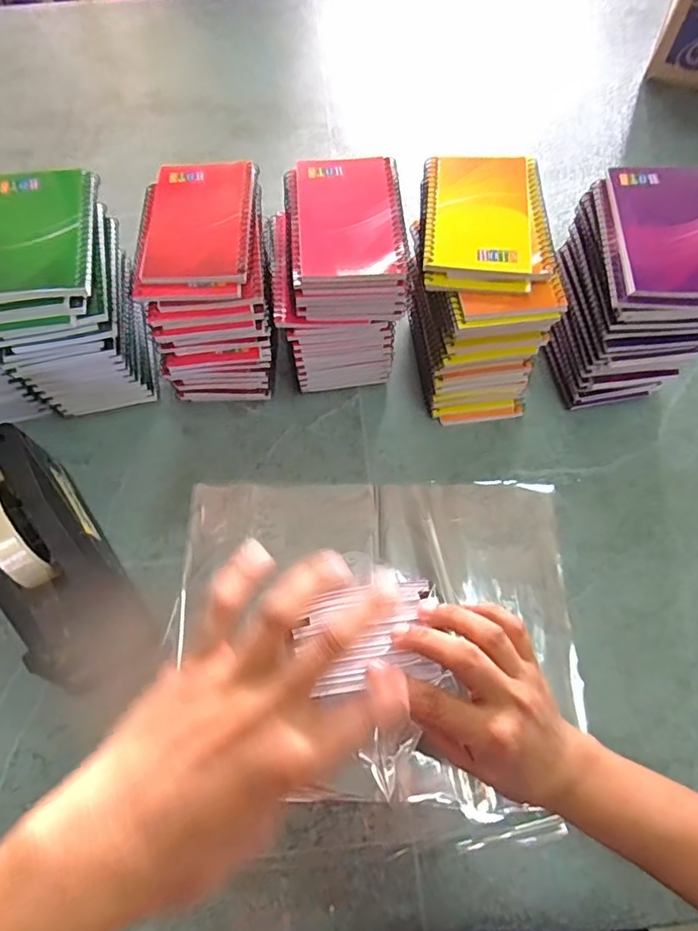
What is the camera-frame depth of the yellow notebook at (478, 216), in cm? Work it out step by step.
Opposite edges: (486, 157), (486, 290)
Actual size parallel to the image plane ≈ 10.7 cm
Apparent size = 290 - 157 = 133 px
Focal length ≈ 540 px
Depth = focal length · actual size / apparent size = 540 · 10.7 / 133 = 43.4 cm
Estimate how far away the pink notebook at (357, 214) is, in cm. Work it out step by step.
Opposite edges: (347, 159), (347, 286)
Actual size parallel to the image plane ≈ 10.2 cm
Apparent size = 286 - 159 = 127 px
Depth = focal length · actual size / apparent size = 540 · 10.2 / 127 = 43.4 cm
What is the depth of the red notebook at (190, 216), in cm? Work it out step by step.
Opposite edges: (196, 164), (196, 285)
Actual size parallel to the image plane ≈ 9.9 cm
Apparent size = 285 - 164 = 121 px
Depth = focal length · actual size / apparent size = 540 · 9.9 / 121 = 44.2 cm
